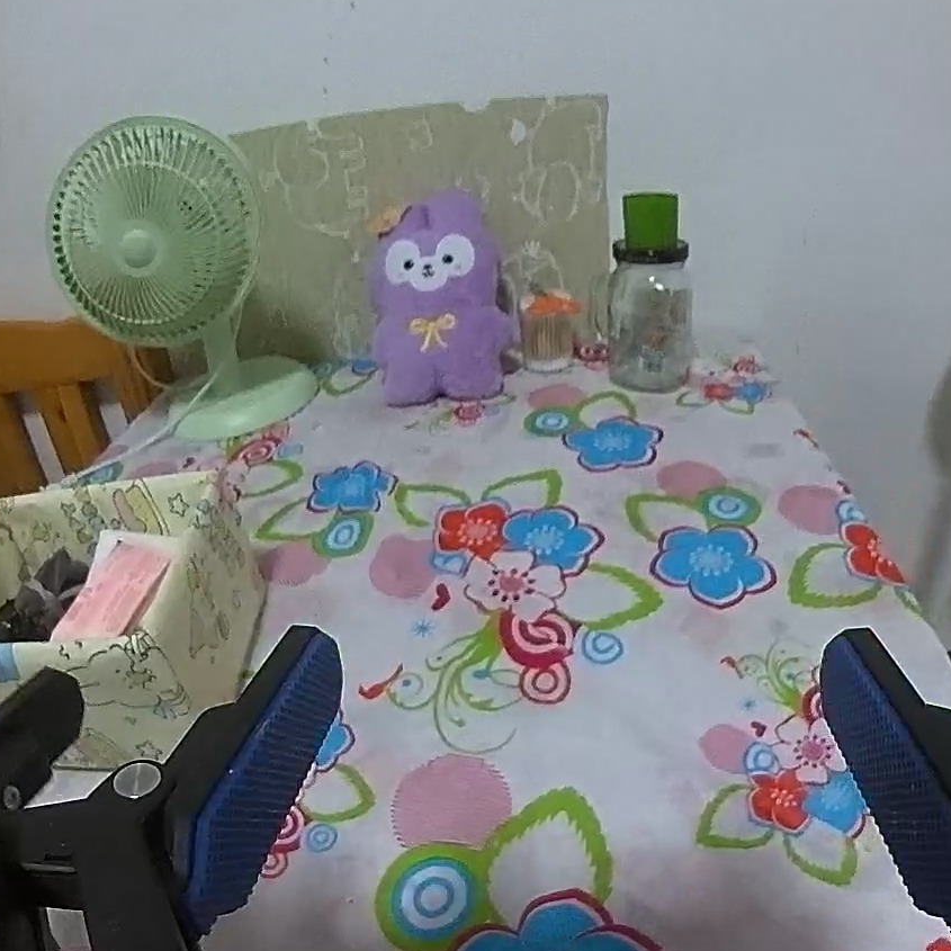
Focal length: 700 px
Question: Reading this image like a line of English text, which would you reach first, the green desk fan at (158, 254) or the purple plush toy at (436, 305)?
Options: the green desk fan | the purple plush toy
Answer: the green desk fan

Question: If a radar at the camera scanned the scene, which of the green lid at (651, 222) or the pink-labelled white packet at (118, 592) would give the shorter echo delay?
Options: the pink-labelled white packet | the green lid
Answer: the pink-labelled white packet

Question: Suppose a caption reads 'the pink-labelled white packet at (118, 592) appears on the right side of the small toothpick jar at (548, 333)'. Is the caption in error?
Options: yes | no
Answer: yes

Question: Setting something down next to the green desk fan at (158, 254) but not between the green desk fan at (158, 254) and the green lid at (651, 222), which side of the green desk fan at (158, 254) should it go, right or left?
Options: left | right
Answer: left

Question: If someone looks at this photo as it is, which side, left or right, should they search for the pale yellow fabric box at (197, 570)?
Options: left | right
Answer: left

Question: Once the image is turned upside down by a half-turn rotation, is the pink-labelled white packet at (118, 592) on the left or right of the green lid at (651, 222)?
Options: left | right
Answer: right

